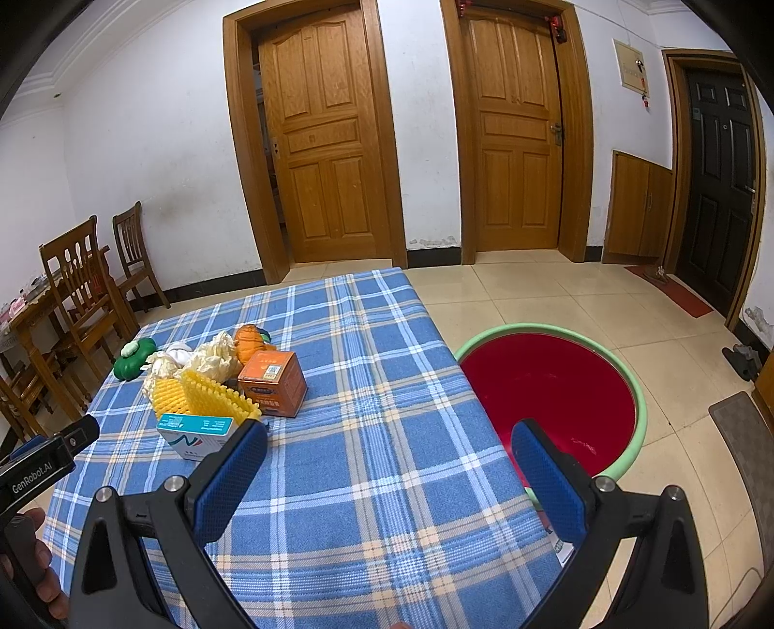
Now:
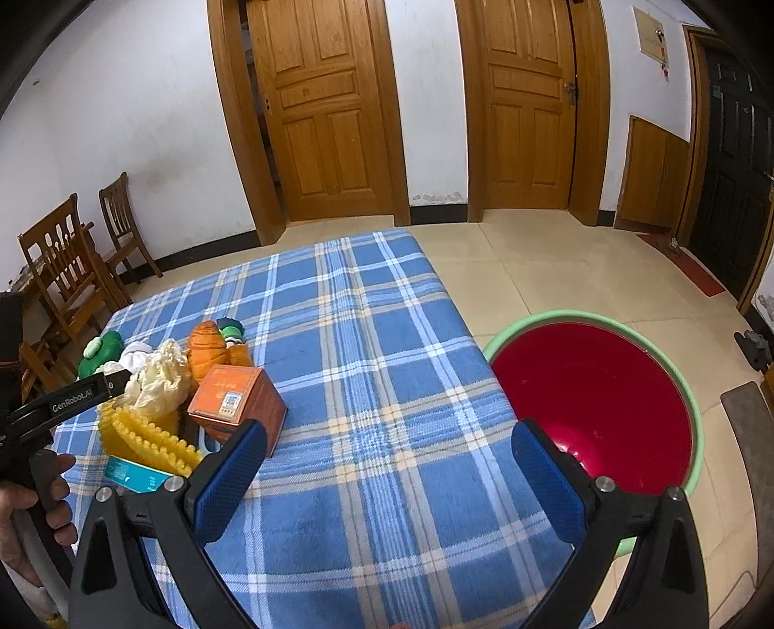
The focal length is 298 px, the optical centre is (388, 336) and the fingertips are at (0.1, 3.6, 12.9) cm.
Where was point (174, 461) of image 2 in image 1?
[230, 403]
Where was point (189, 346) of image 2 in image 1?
[237, 339]
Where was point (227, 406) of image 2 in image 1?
[270, 372]
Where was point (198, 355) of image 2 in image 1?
[244, 344]
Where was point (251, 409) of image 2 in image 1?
[286, 377]
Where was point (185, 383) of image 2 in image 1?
[233, 363]
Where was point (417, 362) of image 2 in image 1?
[402, 356]
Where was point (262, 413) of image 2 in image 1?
[292, 383]
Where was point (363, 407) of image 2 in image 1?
[363, 384]
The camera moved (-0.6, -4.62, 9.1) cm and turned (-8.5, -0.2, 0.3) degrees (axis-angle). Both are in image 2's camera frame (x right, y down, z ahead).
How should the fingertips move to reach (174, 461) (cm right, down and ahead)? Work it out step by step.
In image 1: (230, 403)
Lens distortion: too large to triangulate
Depth by eye: about 12.1 cm
Right of the camera: about -11.7 cm
Down from the camera: about 6.9 cm
From the fingertips = (right, down, depth) - fingertips = (-11.7, 6.9, 12.1) - (0.1, 3.6, 12.9) = (-11.8, 3.3, -0.8) cm
Between the fingers? no
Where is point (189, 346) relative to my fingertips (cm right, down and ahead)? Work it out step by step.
In image 1: (237, 339)
Lens distortion: large, but it has little effect on this depth
Without the rotation = (237, 339) rotated by (8.5, 0.2, -0.3) degrees = (237, 295)
Parallax in y = 295 - 346 = -51 px
Pixels from centre = 295 - 336 = -41 px
Depth = (focal length * move down - pixels from centre * move ahead) / parallax = (298 * (-4.62) - (-41) * 9.1) / (-51) = (-1376.76 - (-373.1)) / (-51) = -1003.66 / (-51) = 19.7 cm
Right of the camera: about -15.6 cm
Down from the camera: about 0.8 cm
From the fingertips = (right, down, depth) - fingertips = (-15.6, 0.8, 19.7) - (0.1, 3.6, 12.9) = (-15.7, -2.8, 6.8) cm
Between the fingers? no
